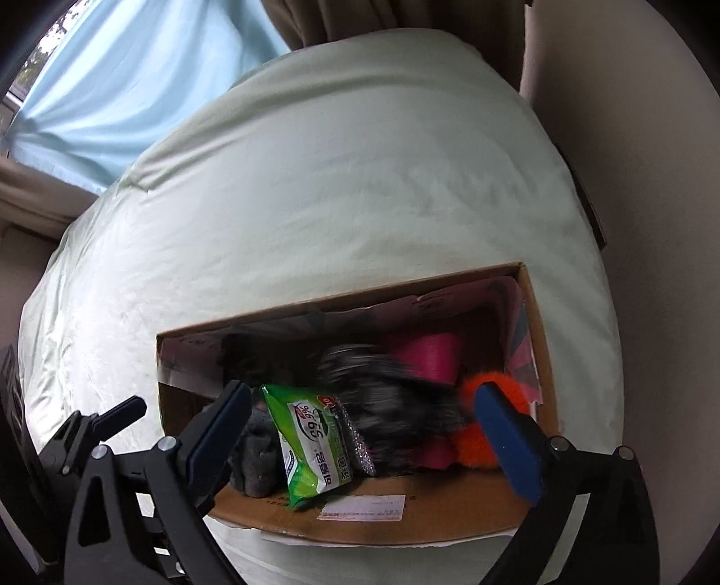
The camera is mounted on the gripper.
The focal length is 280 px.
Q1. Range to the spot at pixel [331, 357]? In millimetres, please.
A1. 203 millimetres

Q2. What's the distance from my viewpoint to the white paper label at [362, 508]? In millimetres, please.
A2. 154 millimetres

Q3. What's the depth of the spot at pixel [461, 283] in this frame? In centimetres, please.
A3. 15 centimetres

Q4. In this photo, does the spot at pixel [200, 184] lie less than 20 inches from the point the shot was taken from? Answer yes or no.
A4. yes

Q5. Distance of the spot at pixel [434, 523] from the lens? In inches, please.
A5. 5 inches

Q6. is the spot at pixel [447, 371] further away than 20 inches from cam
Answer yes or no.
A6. no

